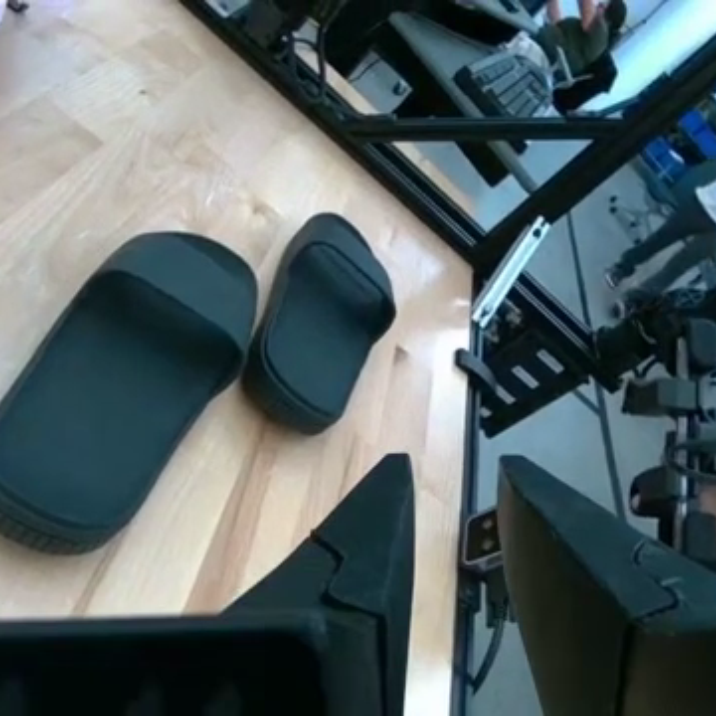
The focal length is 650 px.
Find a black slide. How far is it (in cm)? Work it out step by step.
Pixel: (142, 351)
Opposite edges: (45, 340), (180, 439)
Size in pixels = √((180 - 45)² + (439 - 340)²) = 167 px
Actual size ≈ 8.1 cm
Distance = focal length · actual size / size in pixels = 650 · 8.1 / 167 = 31.5 cm
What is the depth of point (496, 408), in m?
0.94
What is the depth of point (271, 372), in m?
0.41
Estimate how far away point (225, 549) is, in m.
0.36
